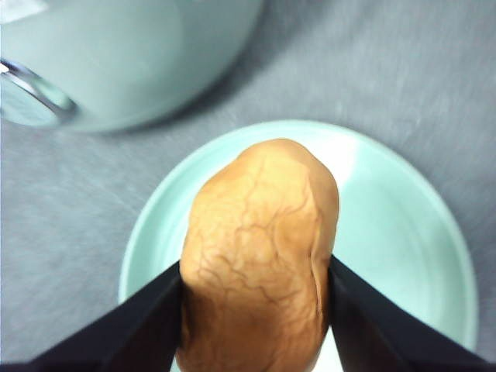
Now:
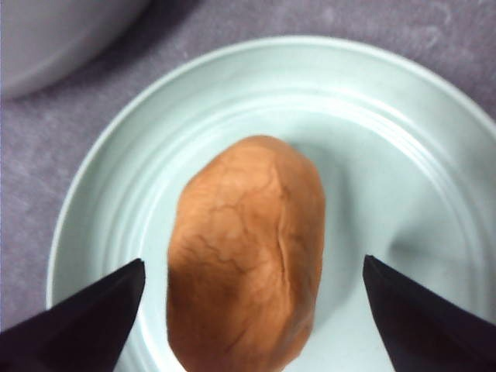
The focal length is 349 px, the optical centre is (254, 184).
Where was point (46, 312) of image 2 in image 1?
on the gripper
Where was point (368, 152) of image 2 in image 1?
[357, 203]
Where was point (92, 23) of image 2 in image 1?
[179, 92]
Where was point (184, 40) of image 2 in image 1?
[235, 106]
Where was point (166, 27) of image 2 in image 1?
[222, 95]
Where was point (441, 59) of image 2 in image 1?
[411, 146]
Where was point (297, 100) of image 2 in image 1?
hidden
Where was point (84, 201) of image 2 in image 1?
[155, 213]
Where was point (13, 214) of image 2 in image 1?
[87, 215]
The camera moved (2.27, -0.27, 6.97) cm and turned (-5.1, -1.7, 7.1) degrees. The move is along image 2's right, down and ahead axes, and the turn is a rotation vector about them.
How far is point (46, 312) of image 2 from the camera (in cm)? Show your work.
Match in image 1: it moves with the camera, so can't triangulate
Estimated depth ≈ 8.6 cm
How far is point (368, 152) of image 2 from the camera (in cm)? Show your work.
Match in image 1: (357, 203)
Lens distortion: small
Corrected for the turn = (357, 203) rotated by (5.1, 1.7, -7.1) degrees = (368, 158)
Disparity in y = 158 − 152 = 6 px, too small to triangulate
Estimated depth ≈ 15.4 cm
